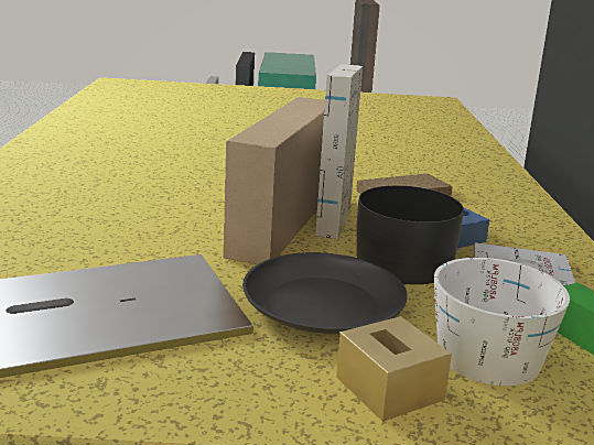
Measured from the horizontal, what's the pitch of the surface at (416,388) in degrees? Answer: Around 90 deg.
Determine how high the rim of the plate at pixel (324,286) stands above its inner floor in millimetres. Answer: Around 16 mm.
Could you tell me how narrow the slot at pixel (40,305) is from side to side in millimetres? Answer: Around 16 mm.
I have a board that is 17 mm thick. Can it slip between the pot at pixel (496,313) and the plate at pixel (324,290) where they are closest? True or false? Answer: True.
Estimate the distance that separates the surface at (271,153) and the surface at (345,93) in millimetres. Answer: Around 120 mm.
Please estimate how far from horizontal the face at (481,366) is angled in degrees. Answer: Around 80 deg.
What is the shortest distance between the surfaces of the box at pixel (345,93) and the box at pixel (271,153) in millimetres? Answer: Around 16 mm.
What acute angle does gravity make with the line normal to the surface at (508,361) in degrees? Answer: Around 80 deg.
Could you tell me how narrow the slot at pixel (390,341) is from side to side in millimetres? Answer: Around 16 mm.
